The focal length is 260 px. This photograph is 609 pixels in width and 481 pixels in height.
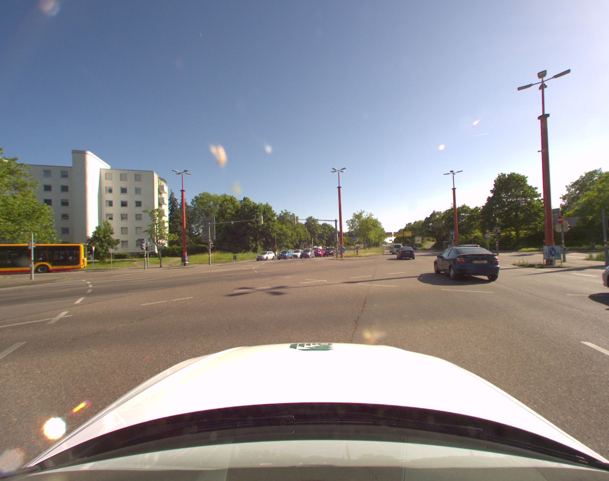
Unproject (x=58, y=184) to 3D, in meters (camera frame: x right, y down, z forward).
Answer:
(-48.08, -10.73, 51.88)

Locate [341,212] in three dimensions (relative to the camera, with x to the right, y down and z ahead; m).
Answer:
(5.28, -3.98, 37.58)

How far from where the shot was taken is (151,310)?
6.60 meters

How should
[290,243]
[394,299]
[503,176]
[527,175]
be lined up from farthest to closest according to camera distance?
1. [290,243]
2. [503,176]
3. [527,175]
4. [394,299]

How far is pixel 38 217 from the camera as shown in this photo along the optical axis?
35447 mm

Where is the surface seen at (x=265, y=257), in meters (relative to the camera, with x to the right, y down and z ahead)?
(-6.29, 2.77, 42.34)

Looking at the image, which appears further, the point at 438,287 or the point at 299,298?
the point at 438,287

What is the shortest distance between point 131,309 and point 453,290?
9491mm

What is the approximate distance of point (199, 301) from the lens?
762cm

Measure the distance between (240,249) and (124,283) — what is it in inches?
1730

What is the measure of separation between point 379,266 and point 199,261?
33292mm

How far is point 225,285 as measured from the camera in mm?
10968

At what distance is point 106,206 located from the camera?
177 feet

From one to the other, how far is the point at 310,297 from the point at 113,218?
6127 centimetres

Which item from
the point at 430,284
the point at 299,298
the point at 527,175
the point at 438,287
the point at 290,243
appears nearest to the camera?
the point at 299,298

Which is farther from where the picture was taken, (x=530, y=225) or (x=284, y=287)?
(x=530, y=225)

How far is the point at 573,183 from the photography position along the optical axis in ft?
186

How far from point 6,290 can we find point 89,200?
4546 centimetres

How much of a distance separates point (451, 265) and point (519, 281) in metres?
2.34

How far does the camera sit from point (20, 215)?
33.8 meters

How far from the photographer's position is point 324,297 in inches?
302

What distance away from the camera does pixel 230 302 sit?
23.9 ft

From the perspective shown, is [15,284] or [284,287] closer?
[284,287]
